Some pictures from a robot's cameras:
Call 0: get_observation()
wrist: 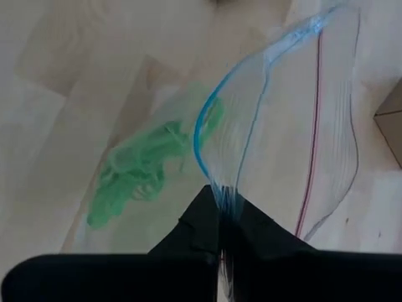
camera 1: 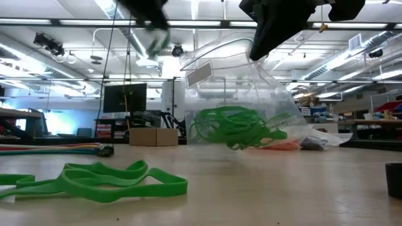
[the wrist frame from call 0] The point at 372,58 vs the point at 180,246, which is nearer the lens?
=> The point at 180,246
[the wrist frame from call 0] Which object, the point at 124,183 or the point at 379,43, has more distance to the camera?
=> The point at 379,43
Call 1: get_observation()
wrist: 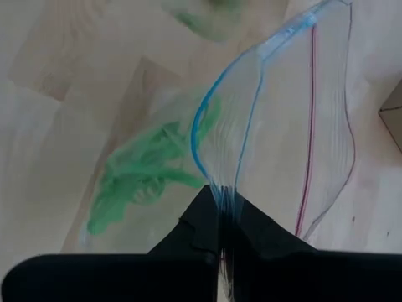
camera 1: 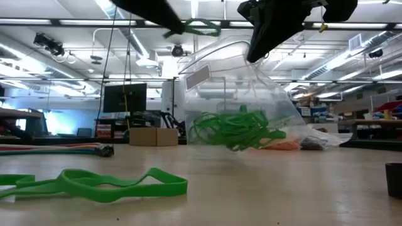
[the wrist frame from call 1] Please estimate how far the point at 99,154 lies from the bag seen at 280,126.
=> About 193mm
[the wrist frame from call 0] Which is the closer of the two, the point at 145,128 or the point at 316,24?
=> The point at 145,128
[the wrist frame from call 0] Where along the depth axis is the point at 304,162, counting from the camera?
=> About 325mm
